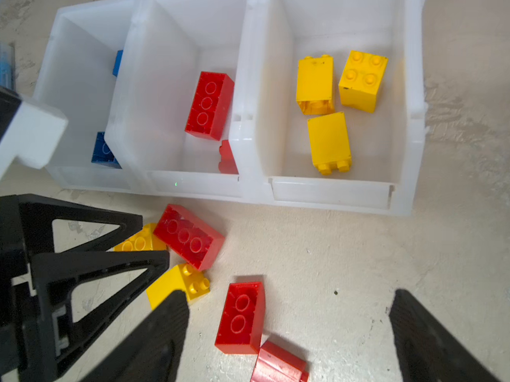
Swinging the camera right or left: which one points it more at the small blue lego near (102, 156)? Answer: left
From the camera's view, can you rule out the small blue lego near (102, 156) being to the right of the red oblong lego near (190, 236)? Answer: yes
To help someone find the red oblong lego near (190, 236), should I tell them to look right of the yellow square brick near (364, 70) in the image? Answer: no
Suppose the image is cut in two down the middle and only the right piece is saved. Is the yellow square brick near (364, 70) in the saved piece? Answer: yes
